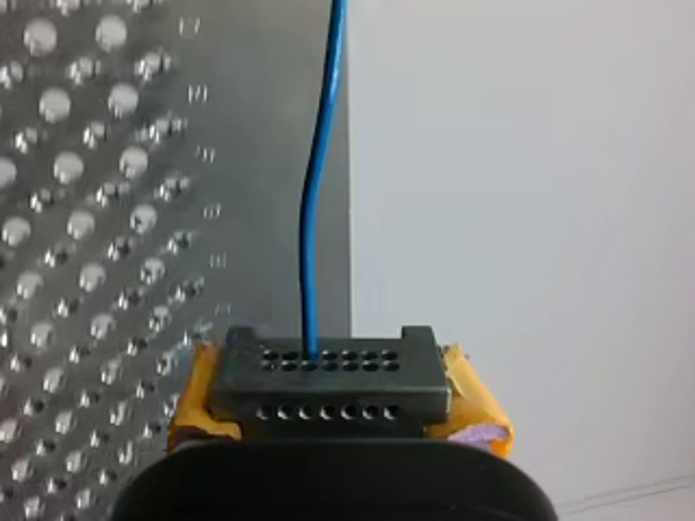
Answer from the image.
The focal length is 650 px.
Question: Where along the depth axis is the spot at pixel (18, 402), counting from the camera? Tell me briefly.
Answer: Depth: 9.2 inches.

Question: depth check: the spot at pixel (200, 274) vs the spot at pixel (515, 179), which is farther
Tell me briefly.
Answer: Probably the spot at pixel (515, 179).

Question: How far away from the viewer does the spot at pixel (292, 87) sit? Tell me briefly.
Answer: About 8.4 inches.

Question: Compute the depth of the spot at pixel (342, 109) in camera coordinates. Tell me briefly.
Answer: 8.7 inches.

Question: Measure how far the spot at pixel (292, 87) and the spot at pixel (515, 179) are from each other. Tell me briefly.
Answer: Estimated: 4.7 inches.

